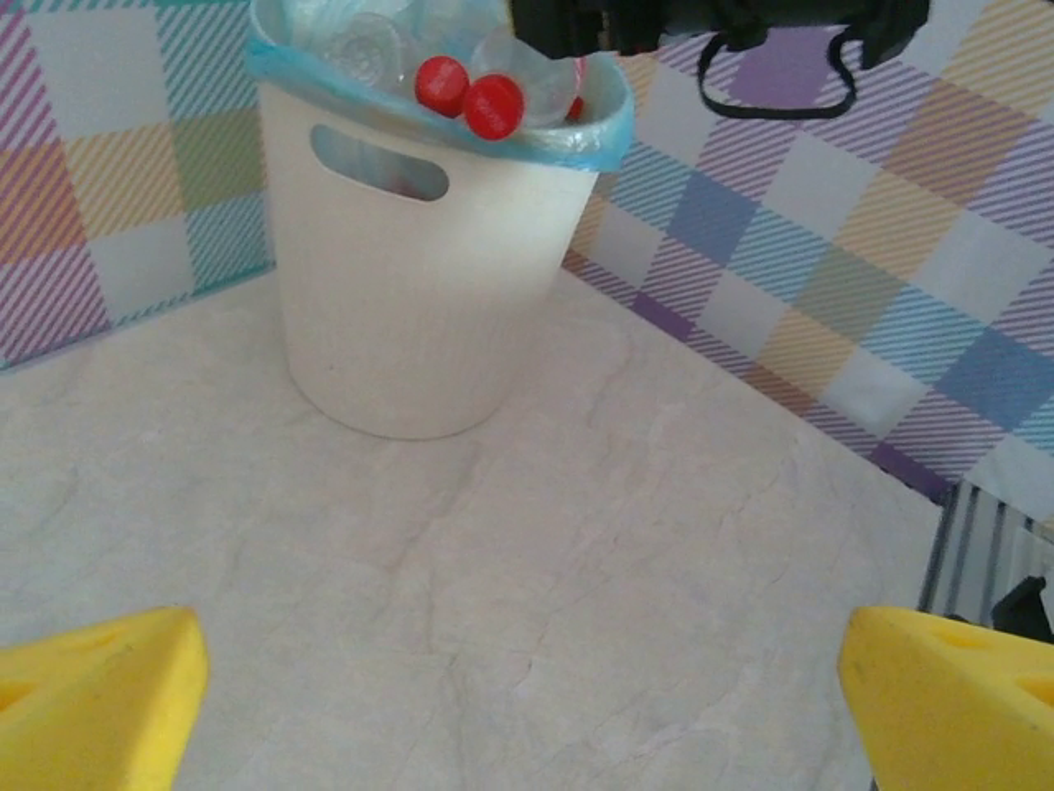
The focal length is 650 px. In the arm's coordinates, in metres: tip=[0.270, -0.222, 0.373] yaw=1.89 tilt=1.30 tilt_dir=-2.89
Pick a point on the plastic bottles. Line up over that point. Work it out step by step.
Plastic bottles: at (470, 94)
Going straight down, the gripper lands: below the picture
Gap right in the picture ≈ -0.019 m
Gap up in the picture ≈ 0.304 m
Picture right, in the arm's axes = (cos(yaw), sin(yaw)) = (cos(1.89), sin(1.89)) = (-0.314, 0.949)
Picture up, in the arm's axes = (-sin(yaw), cos(yaw)) = (-0.949, -0.314)
Move = gap right · picture right + gap up · picture up = -0.019 · (-0.314, 0.949) + 0.304 · (-0.949, -0.314) = (-0.283, -0.113) m
Goal = tip + move = (0.270, -0.222) + (-0.283, -0.113) = (-0.013, -0.335) m
Length of the move = √((-0.283)² + (-0.113)²) = 0.305 m
Lined up before moving (within 0.02 m)? 0.305 ≥ 0.02, so no
